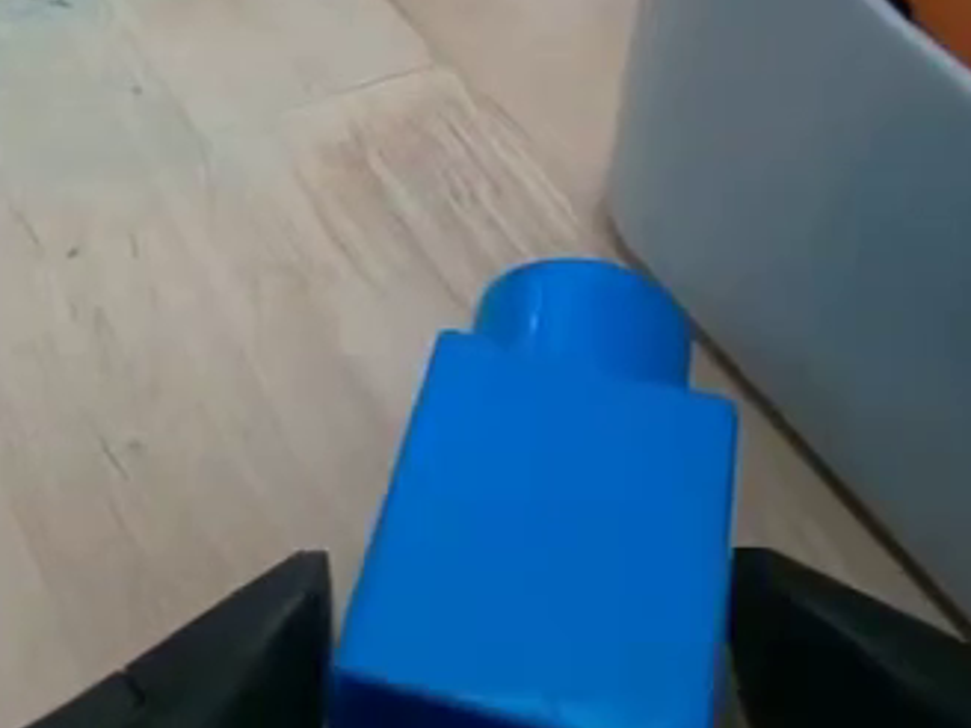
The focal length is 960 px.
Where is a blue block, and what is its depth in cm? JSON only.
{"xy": [525, 673], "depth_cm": 8.1}
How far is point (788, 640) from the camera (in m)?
0.089
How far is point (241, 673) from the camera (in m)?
0.074
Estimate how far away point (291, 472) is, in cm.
12.3
